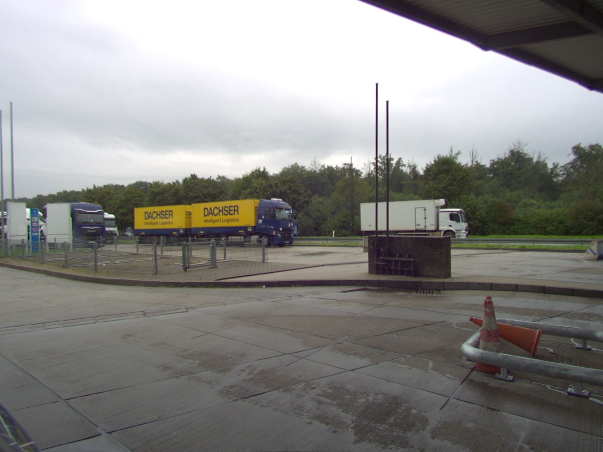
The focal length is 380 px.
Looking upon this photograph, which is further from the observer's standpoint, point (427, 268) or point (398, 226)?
point (398, 226)

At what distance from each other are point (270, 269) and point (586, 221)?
3574 centimetres

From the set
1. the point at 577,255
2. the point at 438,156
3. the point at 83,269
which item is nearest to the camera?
the point at 83,269

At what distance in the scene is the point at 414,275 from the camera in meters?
9.84

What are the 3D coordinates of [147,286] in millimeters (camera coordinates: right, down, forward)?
(-4115, 1556, 9943)

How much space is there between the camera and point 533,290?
8371mm

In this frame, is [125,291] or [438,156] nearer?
[125,291]

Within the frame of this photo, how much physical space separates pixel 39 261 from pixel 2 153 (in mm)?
16676

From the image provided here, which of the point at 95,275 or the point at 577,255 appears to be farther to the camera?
the point at 577,255

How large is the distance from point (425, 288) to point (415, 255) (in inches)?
43.4

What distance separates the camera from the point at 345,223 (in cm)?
4738

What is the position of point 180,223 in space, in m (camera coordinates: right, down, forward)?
(-11.85, -0.29, 36.46)

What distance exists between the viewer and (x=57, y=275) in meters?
12.6

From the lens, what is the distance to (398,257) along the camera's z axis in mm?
10292

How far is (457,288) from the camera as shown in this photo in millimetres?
8956

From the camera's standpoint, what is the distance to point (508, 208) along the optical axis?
40765 mm

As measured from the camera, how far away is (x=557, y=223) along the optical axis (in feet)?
126

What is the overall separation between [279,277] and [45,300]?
5.56 metres

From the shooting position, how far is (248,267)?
42.4 ft

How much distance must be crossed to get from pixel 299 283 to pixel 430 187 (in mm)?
37161

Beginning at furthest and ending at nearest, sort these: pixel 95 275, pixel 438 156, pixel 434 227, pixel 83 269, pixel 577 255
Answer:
pixel 438 156 → pixel 434 227 → pixel 577 255 → pixel 83 269 → pixel 95 275

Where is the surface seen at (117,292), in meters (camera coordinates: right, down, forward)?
(-4.61, 1.61, 9.35)

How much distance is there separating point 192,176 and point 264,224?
3834 cm
